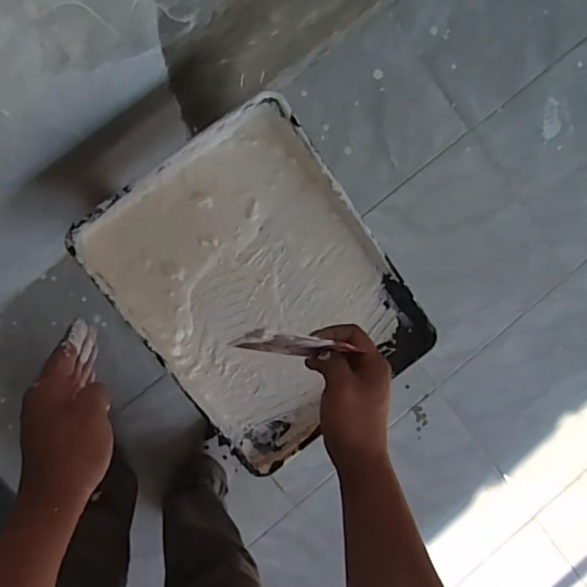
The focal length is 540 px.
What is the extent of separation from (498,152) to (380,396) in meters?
0.851

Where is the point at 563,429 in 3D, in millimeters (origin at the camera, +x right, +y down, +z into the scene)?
(620, 313, 1232)

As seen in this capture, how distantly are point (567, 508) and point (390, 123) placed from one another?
0.961 metres

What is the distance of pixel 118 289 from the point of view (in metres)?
0.612

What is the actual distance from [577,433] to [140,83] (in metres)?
1.187

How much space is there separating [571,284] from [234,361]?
2.872 ft

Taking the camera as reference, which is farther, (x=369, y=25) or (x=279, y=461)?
(x=369, y=25)

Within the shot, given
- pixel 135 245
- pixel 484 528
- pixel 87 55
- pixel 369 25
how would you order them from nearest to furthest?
pixel 87 55, pixel 135 245, pixel 369 25, pixel 484 528

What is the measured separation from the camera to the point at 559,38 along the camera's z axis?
1.135 meters

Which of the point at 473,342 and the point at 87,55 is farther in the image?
the point at 473,342

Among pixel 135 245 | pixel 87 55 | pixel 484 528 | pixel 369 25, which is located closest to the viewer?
pixel 87 55

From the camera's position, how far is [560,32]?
1.134 m

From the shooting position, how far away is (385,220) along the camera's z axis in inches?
43.88

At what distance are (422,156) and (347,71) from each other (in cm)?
23.2

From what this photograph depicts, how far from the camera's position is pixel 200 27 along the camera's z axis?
1.722 feet

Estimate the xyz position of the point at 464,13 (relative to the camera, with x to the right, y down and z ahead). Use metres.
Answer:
(0.351, -0.575, 1.099)

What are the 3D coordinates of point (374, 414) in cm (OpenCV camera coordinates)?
(7.0, 10.4, 46.0)

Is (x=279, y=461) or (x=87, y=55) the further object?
(x=279, y=461)

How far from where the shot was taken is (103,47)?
421 millimetres

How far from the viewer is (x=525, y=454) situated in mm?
1215

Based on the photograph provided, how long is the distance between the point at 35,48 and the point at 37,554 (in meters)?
0.339

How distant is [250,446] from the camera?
0.638 metres

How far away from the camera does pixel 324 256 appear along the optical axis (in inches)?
25.36
